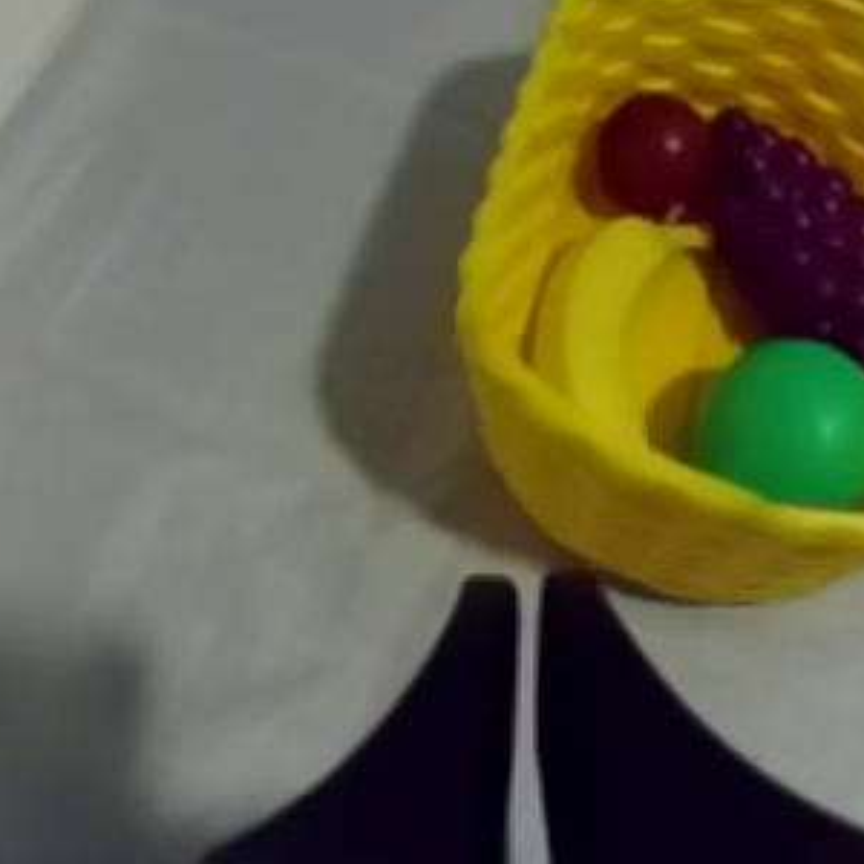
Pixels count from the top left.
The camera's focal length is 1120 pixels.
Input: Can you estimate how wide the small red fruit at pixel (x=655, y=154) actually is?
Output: 47 millimeters.
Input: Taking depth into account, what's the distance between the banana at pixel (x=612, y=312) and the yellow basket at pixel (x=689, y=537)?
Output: 123 millimeters.
